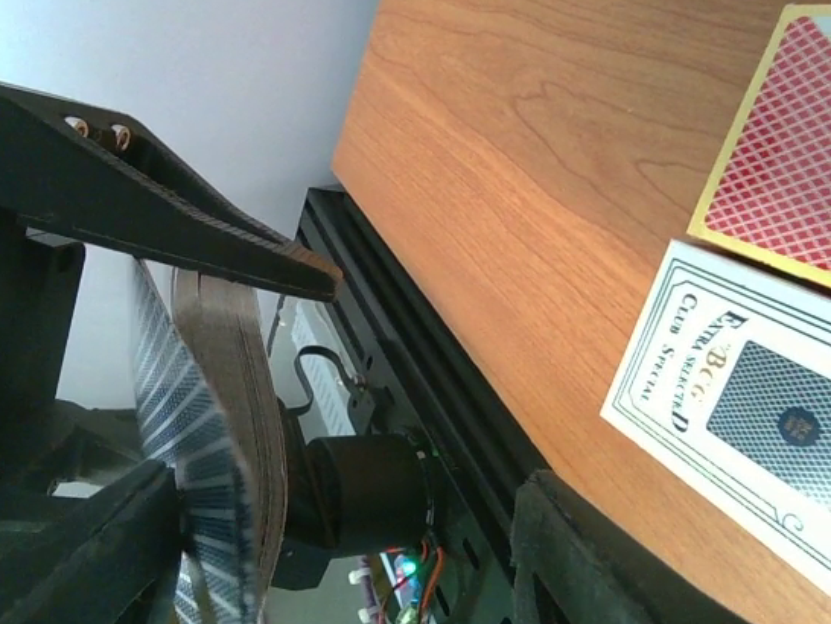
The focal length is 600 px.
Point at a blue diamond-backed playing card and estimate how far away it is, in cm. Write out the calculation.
Location: (722, 385)
Edge pixels: (715, 504), (803, 288)
Size in the image = √((803 - 715)² + (504 - 288)²) = 233 px
Actual size ≈ 6.4 cm
Distance = focal length × actual size / size in the image = 600 × 6.4 / 233 = 16.5 cm
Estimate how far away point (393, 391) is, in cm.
36.7
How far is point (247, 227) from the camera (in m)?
0.138
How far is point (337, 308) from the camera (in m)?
0.472
